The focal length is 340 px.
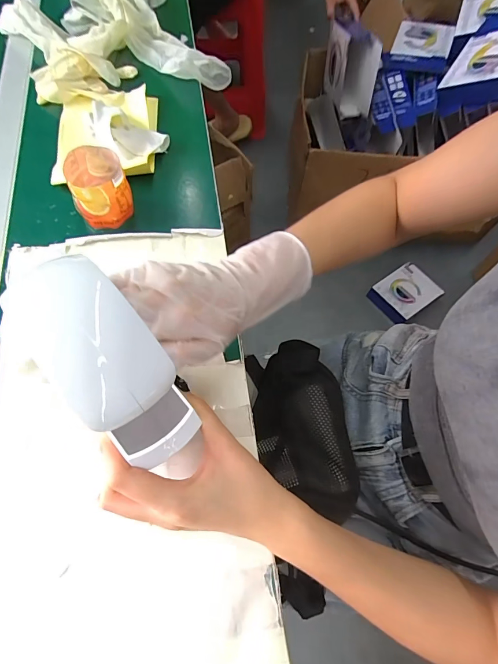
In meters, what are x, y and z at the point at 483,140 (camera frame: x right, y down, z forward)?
(0.182, -0.147, 0.303)

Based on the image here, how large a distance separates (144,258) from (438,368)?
31.1cm

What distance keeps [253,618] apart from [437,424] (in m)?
0.244

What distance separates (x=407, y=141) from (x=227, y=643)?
1.232 metres

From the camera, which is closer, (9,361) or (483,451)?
(483,451)

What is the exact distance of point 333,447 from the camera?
1.365 ft

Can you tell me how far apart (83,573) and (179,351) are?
7.63 inches

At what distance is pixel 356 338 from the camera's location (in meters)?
0.524

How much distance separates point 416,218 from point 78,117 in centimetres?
43.7

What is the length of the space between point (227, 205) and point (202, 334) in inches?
38.52

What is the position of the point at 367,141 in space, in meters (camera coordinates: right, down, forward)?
(0.350, -0.562, 1.138)

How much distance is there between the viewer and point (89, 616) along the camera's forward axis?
0.753 ft

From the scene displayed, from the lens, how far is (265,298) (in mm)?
296

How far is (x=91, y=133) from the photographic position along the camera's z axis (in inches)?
18.42

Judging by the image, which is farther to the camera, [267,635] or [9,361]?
[9,361]

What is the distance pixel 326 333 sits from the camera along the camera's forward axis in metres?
1.465

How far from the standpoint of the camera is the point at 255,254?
300 millimetres

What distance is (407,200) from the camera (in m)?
0.351

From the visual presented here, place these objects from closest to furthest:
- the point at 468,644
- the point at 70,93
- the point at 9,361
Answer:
the point at 468,644, the point at 9,361, the point at 70,93

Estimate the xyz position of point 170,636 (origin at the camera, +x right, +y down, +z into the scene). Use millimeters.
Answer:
(-59, 229, 231)

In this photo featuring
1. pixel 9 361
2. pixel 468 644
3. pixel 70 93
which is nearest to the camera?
pixel 468 644

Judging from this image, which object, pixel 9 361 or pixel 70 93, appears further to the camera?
pixel 70 93

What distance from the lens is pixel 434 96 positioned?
1050mm
